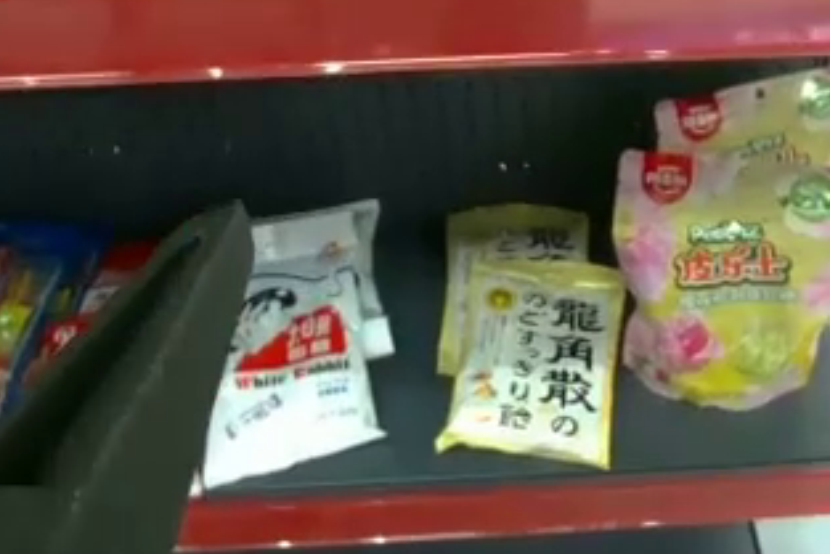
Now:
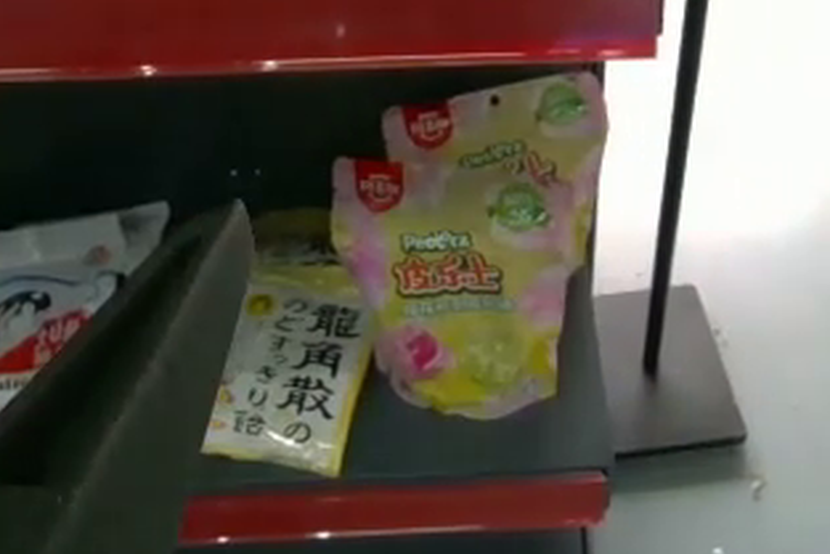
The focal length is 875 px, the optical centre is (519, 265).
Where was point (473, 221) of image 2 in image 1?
[765, 211]
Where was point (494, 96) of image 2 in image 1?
[759, 89]
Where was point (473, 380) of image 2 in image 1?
[738, 370]
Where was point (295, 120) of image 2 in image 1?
[519, 116]
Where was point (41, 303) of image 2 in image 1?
[286, 300]
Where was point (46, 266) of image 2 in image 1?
[281, 263]
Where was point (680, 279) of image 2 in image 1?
hidden
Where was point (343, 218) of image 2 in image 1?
[627, 210]
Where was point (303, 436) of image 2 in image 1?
[570, 429]
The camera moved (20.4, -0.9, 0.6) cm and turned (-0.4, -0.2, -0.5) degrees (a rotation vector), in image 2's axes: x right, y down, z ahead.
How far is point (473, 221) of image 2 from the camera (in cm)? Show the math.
Same point in image 1: (765, 211)
Lens distortion: small
Without the rotation = (765, 211) rotated by (0.4, 0.2, 0.5) degrees = (769, 207)
Parallax in x = 769 - 473 = 296 px
Pixels from centre = 769 - 519 = 250 px
Depth = (focal length × move right - pixels from centre × move ahead) / parallax = (875 × 20.4 - 250 × 0.6) / 296 = (17850 - 150) / 296 = 17700 / 296 = 59.8 cm
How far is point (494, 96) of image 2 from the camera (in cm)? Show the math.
Same point in image 1: (759, 89)
Lens distortion: small
Without the rotation = (759, 89) rotated by (0.4, 0.2, 0.5) degrees = (764, 85)
Parallax in x = 764 - 494 = 270 px
Pixels from centre = 764 - 519 = 245 px
Depth = (focal length × move right - pixels from centre × move ahead) / parallax = (875 × 20.4 - 245 × 0.6) / 270 = (17850 - 147) / 270 = 17703 / 270 = 65.6 cm
